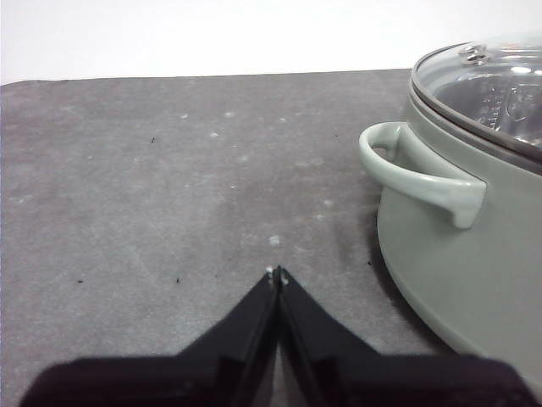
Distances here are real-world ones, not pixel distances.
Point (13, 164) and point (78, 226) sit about seventeen centimetres from each other.
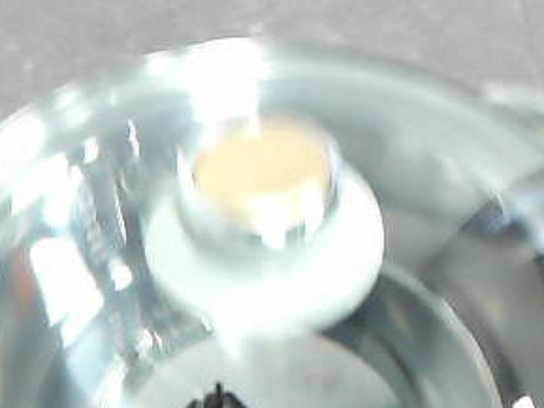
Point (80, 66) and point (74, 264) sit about twenty-seven centimetres from each other.
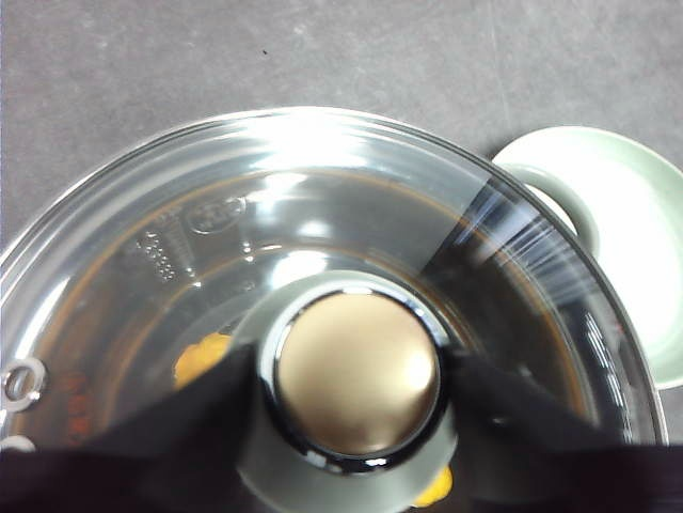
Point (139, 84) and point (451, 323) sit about thirty centimetres from each other.
